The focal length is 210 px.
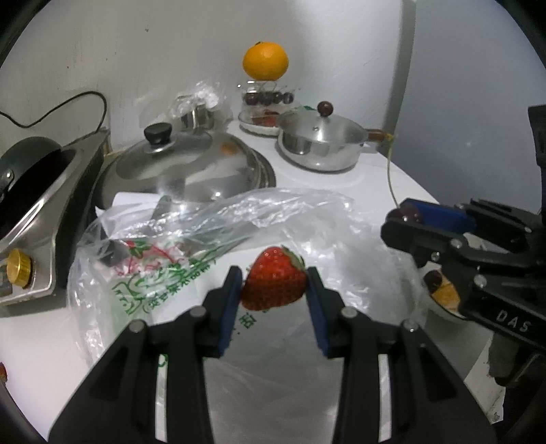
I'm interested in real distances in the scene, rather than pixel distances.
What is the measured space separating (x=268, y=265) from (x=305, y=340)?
0.353 ft

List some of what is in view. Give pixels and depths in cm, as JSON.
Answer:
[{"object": "strawberry", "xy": [274, 283], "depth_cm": 10.0}]

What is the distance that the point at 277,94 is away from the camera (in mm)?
390

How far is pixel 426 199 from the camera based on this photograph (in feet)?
1.04

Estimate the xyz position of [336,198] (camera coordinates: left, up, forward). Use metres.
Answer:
(-0.067, 0.023, 0.209)

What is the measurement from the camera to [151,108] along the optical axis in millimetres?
410

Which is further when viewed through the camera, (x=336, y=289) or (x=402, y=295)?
(x=336, y=289)

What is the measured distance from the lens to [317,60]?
1.566 feet

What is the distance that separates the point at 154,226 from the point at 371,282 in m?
0.21

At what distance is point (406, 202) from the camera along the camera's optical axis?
0.13 meters

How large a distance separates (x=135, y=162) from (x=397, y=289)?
347mm

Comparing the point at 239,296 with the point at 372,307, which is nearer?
the point at 239,296

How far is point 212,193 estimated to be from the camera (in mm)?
251

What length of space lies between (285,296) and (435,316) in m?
0.20

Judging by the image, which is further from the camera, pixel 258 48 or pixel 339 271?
pixel 258 48

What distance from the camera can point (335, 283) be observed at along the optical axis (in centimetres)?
19.7

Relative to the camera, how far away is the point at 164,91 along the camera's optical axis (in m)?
0.40

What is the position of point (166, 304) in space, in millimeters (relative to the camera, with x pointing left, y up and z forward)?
(105, -83, 177)
